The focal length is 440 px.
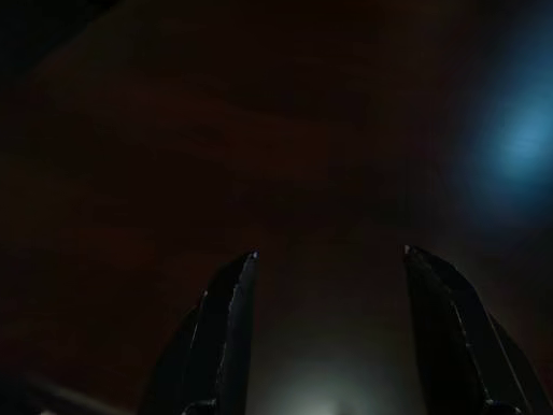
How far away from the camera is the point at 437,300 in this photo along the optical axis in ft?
0.284

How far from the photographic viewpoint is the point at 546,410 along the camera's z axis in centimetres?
6.3

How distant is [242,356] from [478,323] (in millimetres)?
44

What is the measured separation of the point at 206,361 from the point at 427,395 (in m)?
0.045

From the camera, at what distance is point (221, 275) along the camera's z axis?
9.5 centimetres

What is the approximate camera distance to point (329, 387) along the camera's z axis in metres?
0.157

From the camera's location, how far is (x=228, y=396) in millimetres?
74

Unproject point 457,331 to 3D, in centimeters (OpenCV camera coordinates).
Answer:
(3.2, 2.2, 7.6)

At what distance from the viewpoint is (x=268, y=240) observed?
21.2 centimetres

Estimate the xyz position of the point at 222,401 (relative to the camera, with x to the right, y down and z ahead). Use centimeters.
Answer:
(-0.9, 3.1, 7.0)

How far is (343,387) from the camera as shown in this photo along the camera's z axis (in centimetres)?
15.7

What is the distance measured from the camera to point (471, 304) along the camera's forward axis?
0.080 m

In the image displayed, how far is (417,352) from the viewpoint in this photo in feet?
0.310

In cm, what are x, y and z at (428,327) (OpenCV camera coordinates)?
(3.2, 2.5, 8.9)
